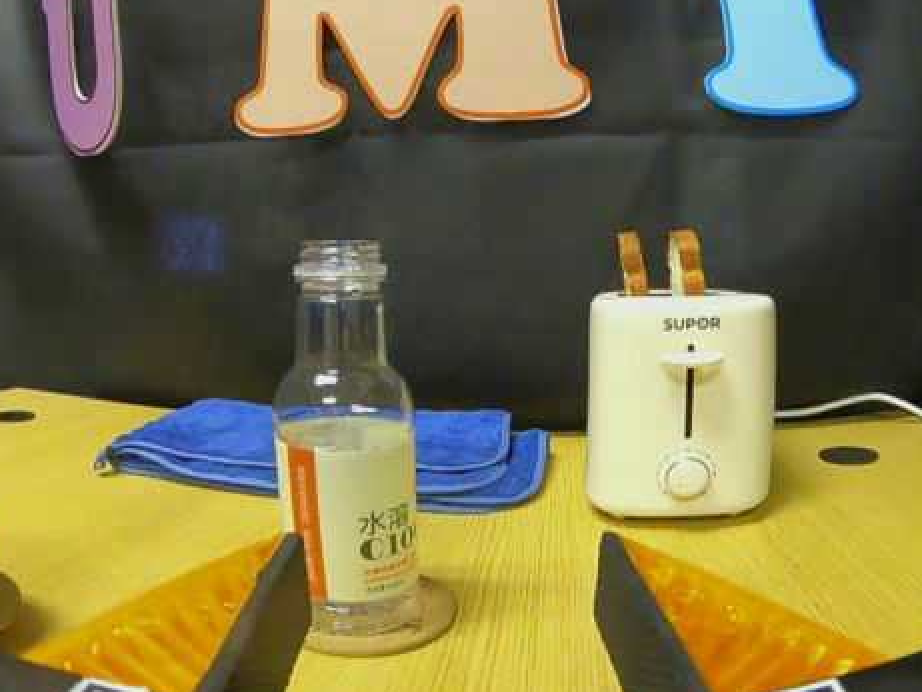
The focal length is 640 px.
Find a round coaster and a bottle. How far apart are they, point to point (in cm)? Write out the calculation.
Round coaster: pixel (433, 627), depth ~ 25.6 cm
Bottle: pixel (345, 397), depth ~ 25.0 cm
Gap in the image plane ~ 13.5 cm
Depth gap = 25.6 - 25.0 = 0.6 cm
Straight-line distance = sqrt(gap in the image plane**2 + depth gap**2) = sqrt(13.5**2 + 0.6**2) = 13.5 cm
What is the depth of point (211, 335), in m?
0.684
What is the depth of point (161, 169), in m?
0.676
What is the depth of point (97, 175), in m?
0.688
